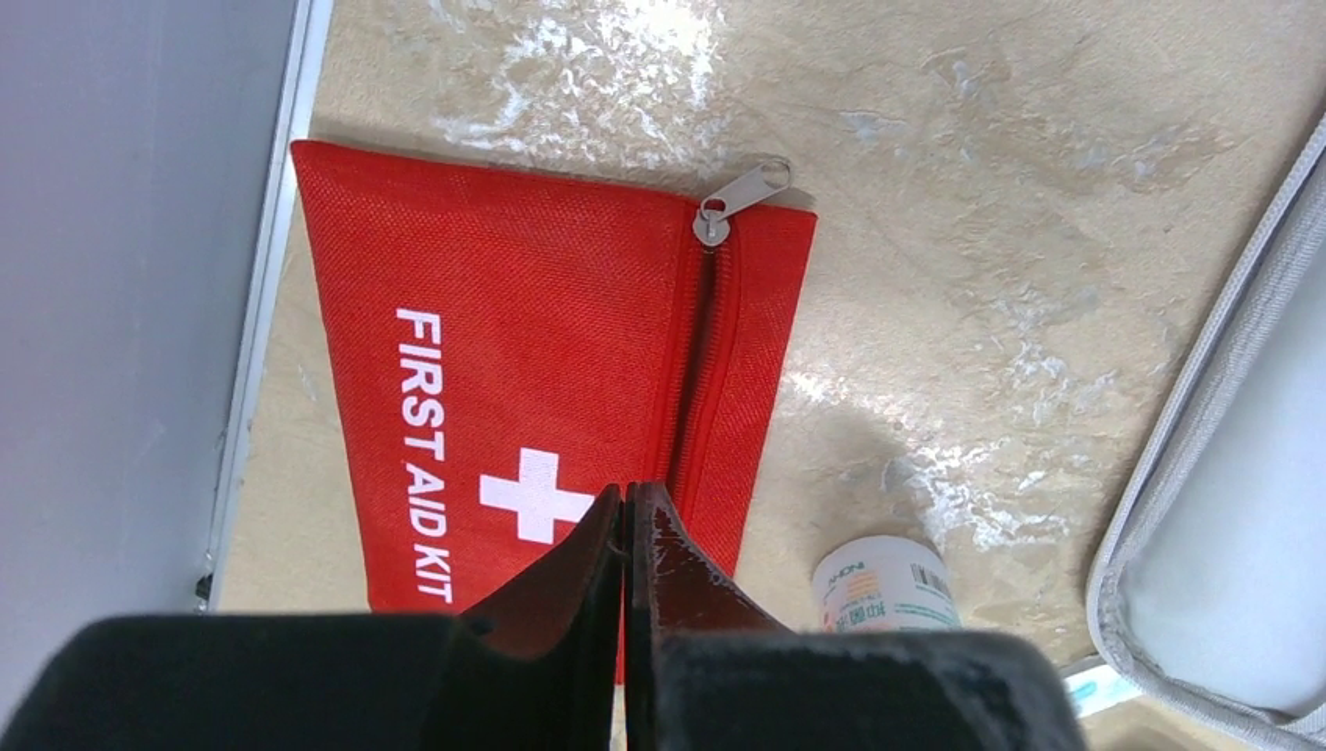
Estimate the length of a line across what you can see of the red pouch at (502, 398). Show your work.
Physical size ≈ 13.4 cm
Edges: (333, 374), (764, 435)
Apparent size = √((764 - 333)² + (435 - 374)²) = 435 px
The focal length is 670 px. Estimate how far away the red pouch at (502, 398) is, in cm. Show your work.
Distance from the camera = focal length · physical size / apparent size = 670 · 13.4 / 435 = 20.6 cm
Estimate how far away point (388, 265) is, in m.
0.19
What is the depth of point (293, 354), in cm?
22.0
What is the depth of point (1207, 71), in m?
0.15
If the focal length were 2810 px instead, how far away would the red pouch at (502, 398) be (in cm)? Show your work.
Distance from the camera = focal length · physical size / apparent size = 2810 · 13.4 / 435 = 86.6 cm
